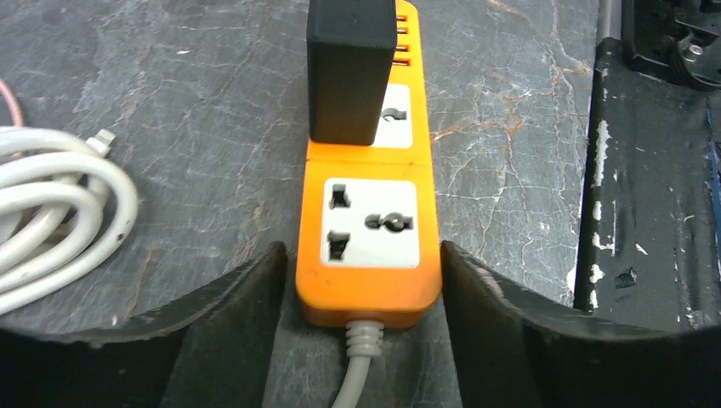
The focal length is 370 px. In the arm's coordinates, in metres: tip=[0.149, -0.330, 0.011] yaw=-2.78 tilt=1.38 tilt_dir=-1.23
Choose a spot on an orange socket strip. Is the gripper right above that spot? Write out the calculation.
Orange socket strip: pixel (369, 278)
Going straight down, the gripper lands at: (361, 251)
Offset right in the picture ≈ 0.001 m
Offset up in the picture ≈ -0.018 m
Picture right, in the arm's axes = (cos(yaw), sin(yaw)) = (cos(-2.78), sin(-2.78)) = (-0.935, -0.354)
Picture up, in the arm's axes = (-sin(yaw), cos(yaw)) = (0.354, -0.935)
Move = offset right × picture right + offset up × picture up = 0.001 × (-0.935, -0.354) + (-0.018) × (0.354, -0.935) = (-0.007, 0.016) m
Goal = tip + move = (0.149, -0.330) + (-0.007, 0.016) = (0.142, -0.314) m
Distance to move = √((-0.007)² + 0.016²) = 0.017 m
Lined up (within 0.02 m)? 0.017 < 0.02, so yes
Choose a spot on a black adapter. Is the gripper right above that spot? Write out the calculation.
Black adapter: pixel (351, 37)
Going straight down, the gripper lands at: (361, 251)
Offset right in the picture ≈ -0.008 m
Offset up in the picture ≈ 0.036 m
Picture right, in the arm's axes = (cos(yaw), sin(yaw)) = (cos(-2.78), sin(-2.78)) = (-0.935, -0.354)
Picture up, in the arm's axes = (-sin(yaw), cos(yaw)) = (0.354, -0.935)
Move = offset right × picture right + offset up × picture up = -0.008 × (-0.935, -0.354) + 0.036 × (0.354, -0.935) = (0.020, -0.031) m
Goal = tip + move = (0.149, -0.330) + (0.020, -0.031) = (0.169, -0.361) m
Distance to move = √(0.020² + (-0.031)²) = 0.037 m
Lined up (within 0.02 m)? 0.037 ≥ 0.02, so no
